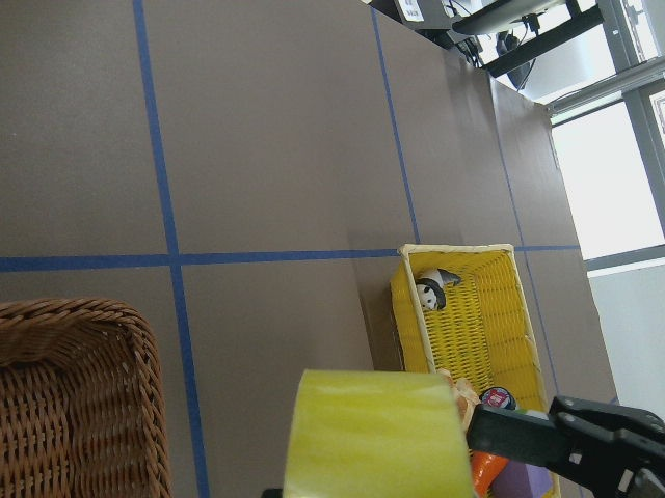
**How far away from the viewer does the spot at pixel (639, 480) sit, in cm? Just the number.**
25.0

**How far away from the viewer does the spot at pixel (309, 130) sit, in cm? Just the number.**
58.8

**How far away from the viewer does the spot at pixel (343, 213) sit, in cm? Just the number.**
60.3

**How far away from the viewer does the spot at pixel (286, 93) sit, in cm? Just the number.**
57.2

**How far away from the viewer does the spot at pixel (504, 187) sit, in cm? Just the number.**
101.1

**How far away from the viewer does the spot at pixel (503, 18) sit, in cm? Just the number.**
96.6

